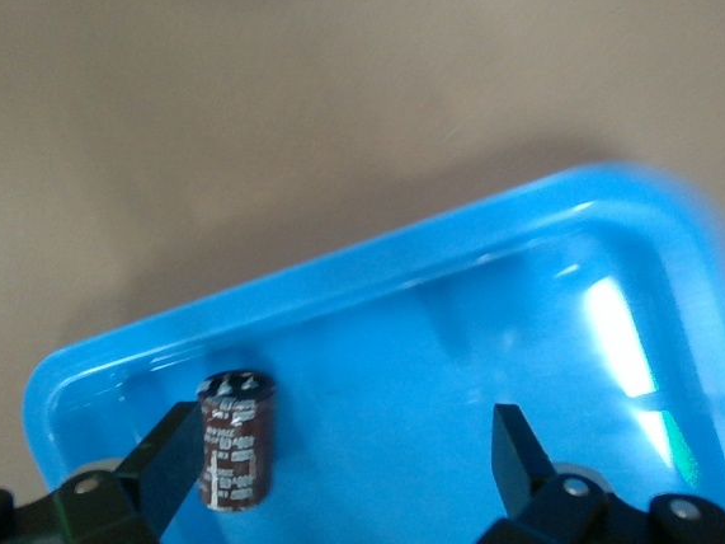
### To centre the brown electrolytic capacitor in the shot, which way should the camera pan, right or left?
left

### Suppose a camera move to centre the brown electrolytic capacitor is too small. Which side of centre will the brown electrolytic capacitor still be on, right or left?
left

